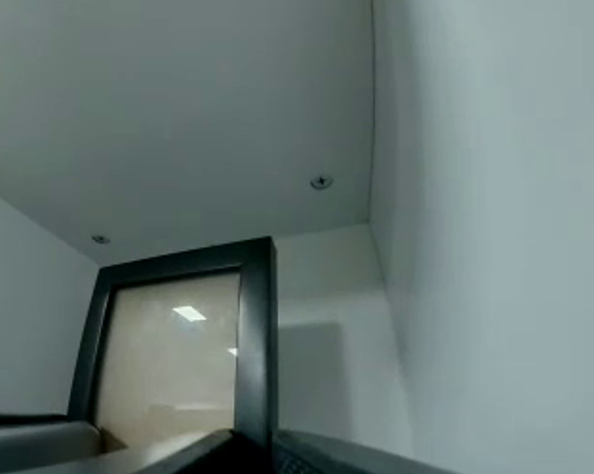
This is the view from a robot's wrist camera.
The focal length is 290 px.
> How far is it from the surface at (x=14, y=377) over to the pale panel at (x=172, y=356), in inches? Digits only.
5.2
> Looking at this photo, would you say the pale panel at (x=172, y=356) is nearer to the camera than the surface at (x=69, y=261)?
Yes.
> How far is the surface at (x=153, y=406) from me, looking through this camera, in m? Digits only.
0.110
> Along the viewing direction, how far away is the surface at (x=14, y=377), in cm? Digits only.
12.2
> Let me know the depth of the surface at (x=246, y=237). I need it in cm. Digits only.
23.5
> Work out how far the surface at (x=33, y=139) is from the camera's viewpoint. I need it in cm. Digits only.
12.5
